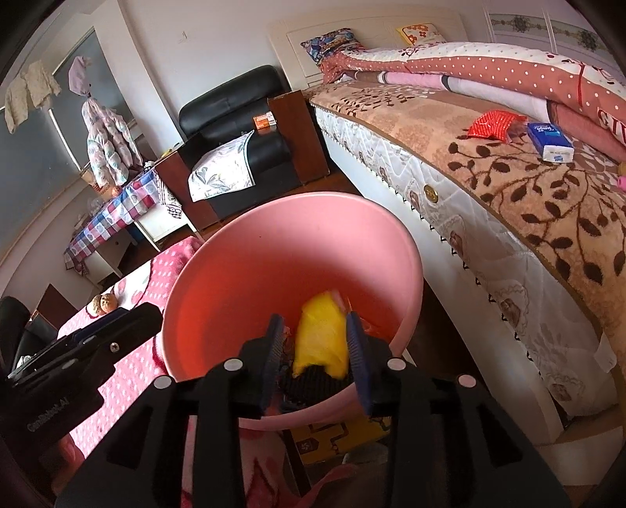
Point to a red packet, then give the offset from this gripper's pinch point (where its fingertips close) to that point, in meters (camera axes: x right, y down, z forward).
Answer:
[493,123], offset (0.254, -0.227, 0.101)

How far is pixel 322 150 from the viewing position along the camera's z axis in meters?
1.231

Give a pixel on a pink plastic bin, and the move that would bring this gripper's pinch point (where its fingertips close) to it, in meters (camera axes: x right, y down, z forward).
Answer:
[290,235], offset (-0.029, -0.063, 0.145)

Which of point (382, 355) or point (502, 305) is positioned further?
point (502, 305)

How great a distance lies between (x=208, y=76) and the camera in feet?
4.344

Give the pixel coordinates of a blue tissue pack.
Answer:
[550, 143]

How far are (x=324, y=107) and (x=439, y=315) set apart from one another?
0.851 metres

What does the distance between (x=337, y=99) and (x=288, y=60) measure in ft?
3.154

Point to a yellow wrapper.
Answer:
[321,336]

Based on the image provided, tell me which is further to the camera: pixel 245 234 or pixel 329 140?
pixel 329 140

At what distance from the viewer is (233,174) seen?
1.168 metres

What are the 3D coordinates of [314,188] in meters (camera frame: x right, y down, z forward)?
(0.001, -0.385, 1.296)

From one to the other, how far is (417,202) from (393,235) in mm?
347

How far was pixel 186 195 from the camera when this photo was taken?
1.234 meters

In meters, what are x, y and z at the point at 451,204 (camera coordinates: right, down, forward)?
(0.227, -0.088, 0.347)

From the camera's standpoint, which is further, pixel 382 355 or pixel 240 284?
pixel 240 284

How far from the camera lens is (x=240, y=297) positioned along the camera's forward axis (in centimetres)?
27.3

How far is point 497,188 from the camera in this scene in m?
0.218

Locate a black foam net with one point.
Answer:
[309,381]

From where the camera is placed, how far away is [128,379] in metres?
0.191

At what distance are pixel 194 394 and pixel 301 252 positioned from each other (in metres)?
0.230

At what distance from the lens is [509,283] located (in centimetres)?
24.7
